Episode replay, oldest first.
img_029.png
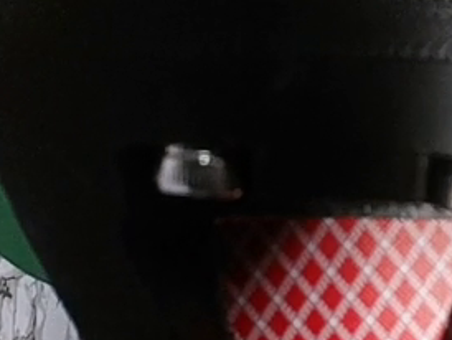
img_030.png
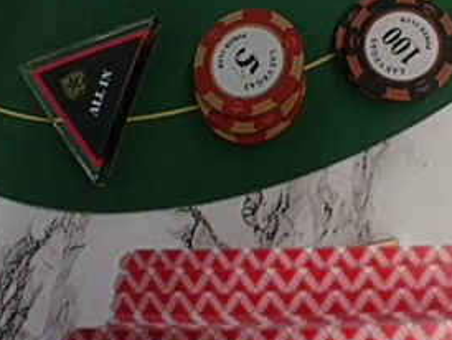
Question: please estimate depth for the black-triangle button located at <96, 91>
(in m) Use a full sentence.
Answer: The camera is separated from the black-triangle button located at <96, 91> by 0.226 m.

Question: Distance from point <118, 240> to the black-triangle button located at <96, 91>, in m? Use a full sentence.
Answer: In the real scene, the black-triangle button located at <96, 91> and point <118, 240> are separated by 0.060 m, point to point.

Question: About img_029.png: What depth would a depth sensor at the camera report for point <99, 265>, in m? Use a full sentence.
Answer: The distance from the camera to point <99, 265> is 0.041 m.

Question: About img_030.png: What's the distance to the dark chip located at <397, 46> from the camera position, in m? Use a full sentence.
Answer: The scene depth at the dark chip located at <397, 46> is 0.183 m.

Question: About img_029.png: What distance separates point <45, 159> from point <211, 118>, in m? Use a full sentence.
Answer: distance from point <45, 159> to point <211, 118> is roughly 0.013 m

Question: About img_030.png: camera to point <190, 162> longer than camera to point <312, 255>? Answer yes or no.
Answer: Yes.

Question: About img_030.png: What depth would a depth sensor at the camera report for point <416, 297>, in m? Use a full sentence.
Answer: The camera is separated from point <416, 297> by 0.059 m.

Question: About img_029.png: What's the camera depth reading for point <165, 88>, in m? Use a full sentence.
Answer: Point <165, 88> sits 0.037 m from the camera.

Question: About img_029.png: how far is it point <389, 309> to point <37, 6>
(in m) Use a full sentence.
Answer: Point <389, 309> and point <37, 6> are 0.042 m apart.

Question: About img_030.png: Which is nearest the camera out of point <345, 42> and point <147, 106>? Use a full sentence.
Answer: Weighing point <345, 42> against point <147, 106> for camera distance, the nearer is point <345, 42>.

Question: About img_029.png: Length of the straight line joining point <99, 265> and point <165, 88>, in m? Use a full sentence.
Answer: The actual distance between point <99, 265> and point <165, 88> is close to 0.014 m.

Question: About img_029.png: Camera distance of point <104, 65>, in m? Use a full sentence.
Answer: Point <104, 65> lies at roughly 0.037 m from the camera.

